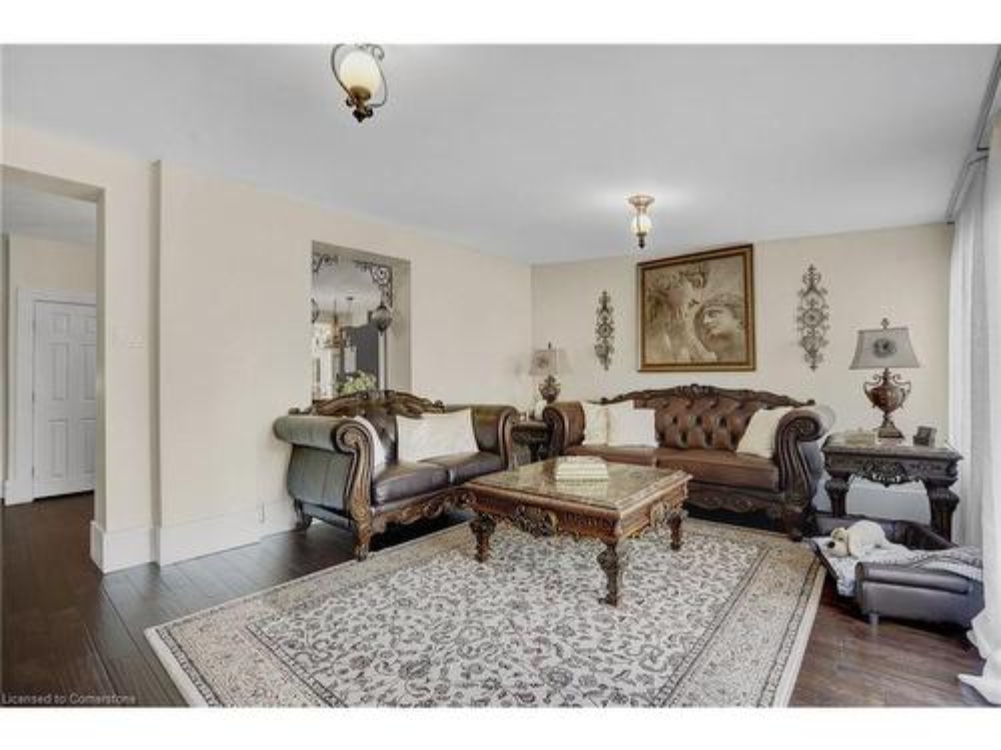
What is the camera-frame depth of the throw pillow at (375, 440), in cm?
367.9
